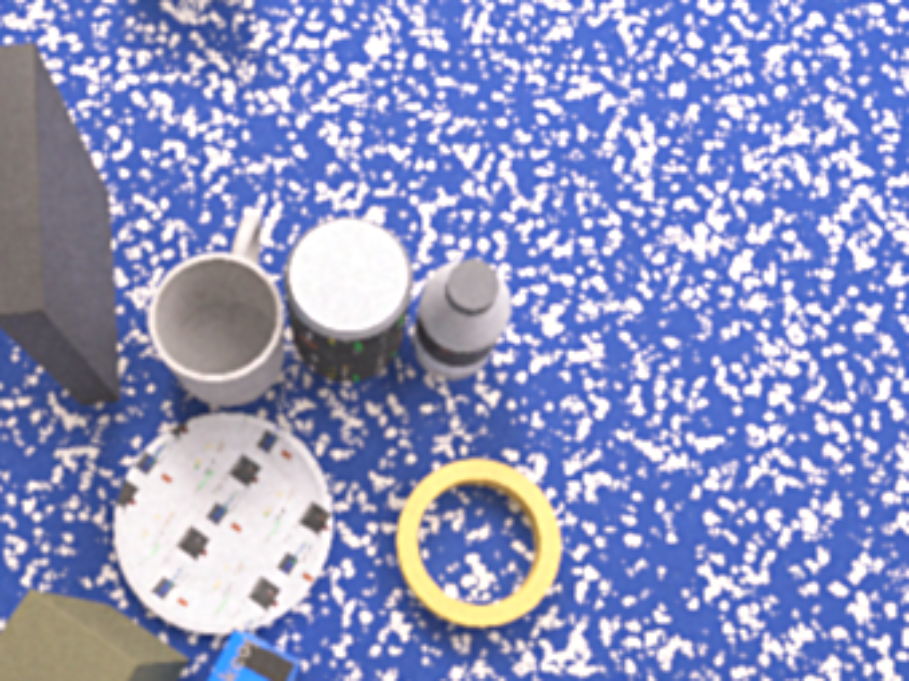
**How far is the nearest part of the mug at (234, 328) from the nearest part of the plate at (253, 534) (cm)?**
0.7 centimeters.

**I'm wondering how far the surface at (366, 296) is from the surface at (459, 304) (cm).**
5.3 centimeters.

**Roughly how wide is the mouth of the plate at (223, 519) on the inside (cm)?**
12.5 centimeters.

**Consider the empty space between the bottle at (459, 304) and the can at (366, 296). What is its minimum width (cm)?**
0.7 centimeters.

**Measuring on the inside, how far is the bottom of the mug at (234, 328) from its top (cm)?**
7.6 centimeters.

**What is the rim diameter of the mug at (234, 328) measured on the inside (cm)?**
7.3 centimeters.

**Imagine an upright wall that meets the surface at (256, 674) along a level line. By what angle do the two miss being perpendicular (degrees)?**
0 deg.

